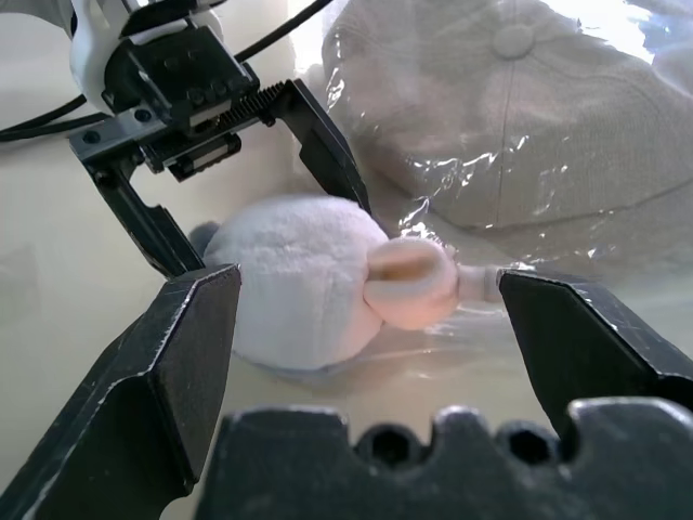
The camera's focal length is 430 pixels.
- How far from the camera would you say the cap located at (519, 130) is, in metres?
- 0.205 m
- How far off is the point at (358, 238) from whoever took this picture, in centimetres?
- 15.8 cm
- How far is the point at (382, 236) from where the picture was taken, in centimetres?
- 16.5 cm
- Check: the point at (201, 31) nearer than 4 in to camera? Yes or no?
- No
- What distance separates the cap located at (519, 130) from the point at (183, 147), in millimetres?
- 153 mm
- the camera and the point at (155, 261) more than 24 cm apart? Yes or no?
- No
